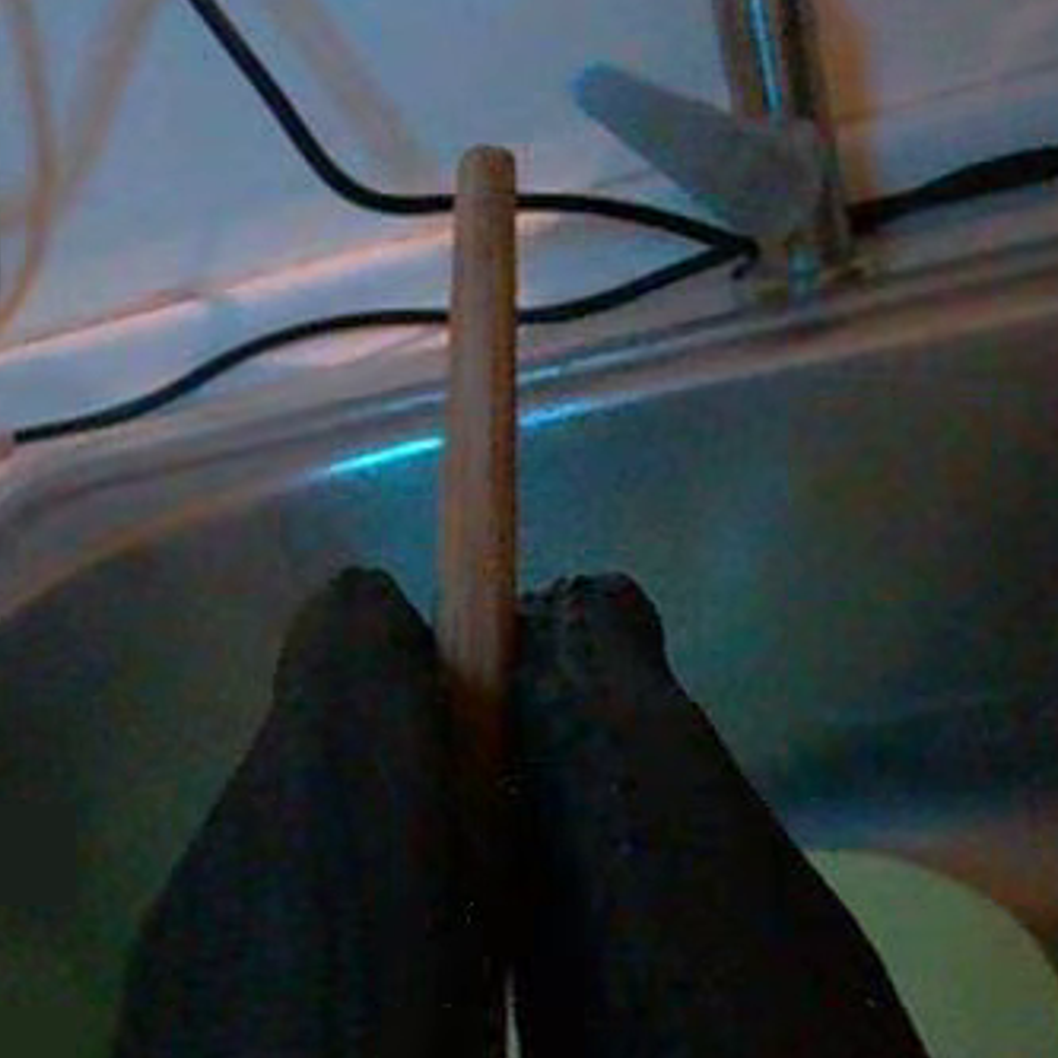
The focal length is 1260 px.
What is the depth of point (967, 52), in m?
0.38
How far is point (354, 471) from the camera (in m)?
0.36
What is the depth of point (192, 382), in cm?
44.9
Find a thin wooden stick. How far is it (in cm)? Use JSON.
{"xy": [478, 535], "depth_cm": 9.6}
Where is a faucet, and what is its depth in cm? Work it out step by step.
Location: (767, 11)
Endpoints: (724, 47), (811, 31)
Size in the image = √((811 - 724)² + (47 - 31)²) = 88 px
True size ≈ 2.3 cm
Depth = focal length · true size / size in the image = 1260 · 2.3 / 88 = 32.9 cm
